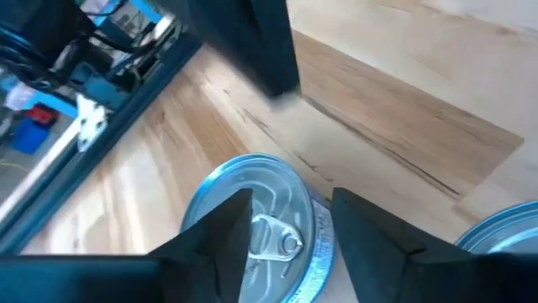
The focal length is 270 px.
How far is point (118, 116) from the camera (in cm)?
26.6
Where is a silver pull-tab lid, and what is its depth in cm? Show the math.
Pixel: (281, 247)
Edges: (274, 260), (279, 221)
Span in the image = sqrt((279 - 274)^2 + (260 - 221)^2) = 39 px
Actual span ≈ 1.8 cm
Distance from the camera = focal length * actual span / span in the image = 270 * 1.8 / 39 = 12.5 cm
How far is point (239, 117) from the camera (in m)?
0.177
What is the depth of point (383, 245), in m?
0.068
